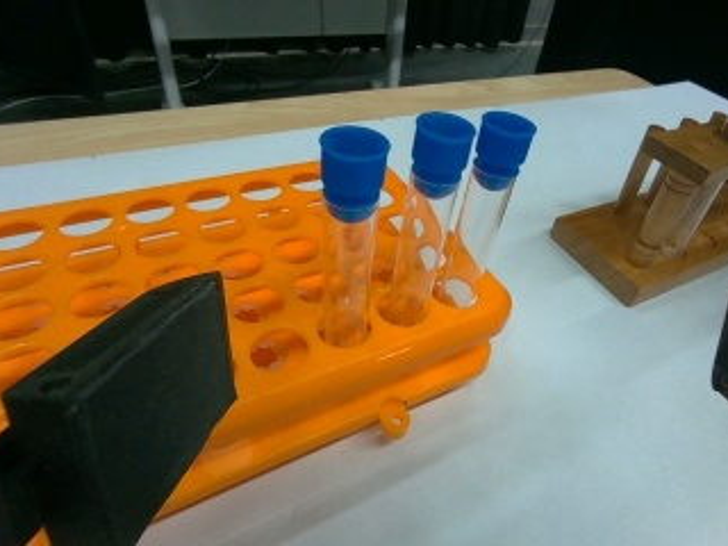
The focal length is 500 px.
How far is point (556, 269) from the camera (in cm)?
28.4
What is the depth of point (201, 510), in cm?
16.3
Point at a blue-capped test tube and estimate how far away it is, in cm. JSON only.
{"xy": [444, 130], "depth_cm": 13.1}
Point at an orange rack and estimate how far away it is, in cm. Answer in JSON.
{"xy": [48, 265], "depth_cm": 17.1}
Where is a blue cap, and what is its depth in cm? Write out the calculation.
Pixel: (353, 144)
Edges: (353, 128), (353, 221)
Span in pixels = 221 - 128 = 93 px
Real span ≈ 2.2 cm
Depth = focal length * real span / span in pixels = 500 * 2.2 / 93 = 11.8 cm
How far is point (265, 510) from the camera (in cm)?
16.6
